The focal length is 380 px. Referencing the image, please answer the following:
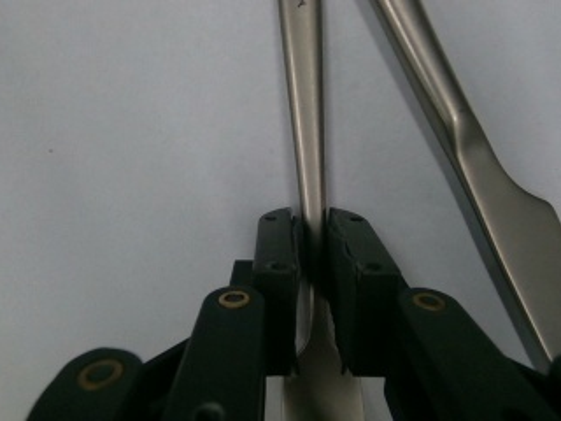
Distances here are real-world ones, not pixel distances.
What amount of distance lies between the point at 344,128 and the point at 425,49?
0.03m

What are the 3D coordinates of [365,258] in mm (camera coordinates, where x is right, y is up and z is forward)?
(17, -9, 75)

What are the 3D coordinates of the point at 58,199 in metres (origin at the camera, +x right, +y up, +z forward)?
(-0.062, 0.003, 0.105)

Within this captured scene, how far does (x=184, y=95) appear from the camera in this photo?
10.5 cm

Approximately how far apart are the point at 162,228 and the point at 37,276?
3.8 centimetres

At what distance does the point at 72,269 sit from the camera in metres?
0.11

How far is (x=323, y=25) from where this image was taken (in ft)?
0.30

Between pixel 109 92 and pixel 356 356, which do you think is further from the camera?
pixel 109 92

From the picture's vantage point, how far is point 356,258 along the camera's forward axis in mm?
75

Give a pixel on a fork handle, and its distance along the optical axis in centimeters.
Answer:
(302, 106), 9.1 centimeters

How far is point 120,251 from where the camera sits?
106 millimetres

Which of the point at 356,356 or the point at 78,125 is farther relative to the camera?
the point at 78,125

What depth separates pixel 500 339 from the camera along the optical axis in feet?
0.31

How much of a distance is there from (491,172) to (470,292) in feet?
0.10

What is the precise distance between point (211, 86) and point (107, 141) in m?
0.03

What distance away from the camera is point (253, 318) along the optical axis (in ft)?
0.21

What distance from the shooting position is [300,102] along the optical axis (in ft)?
0.30

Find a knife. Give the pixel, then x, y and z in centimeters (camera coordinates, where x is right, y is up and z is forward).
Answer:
(505,206), at (5.3, 0.1, 9.1)
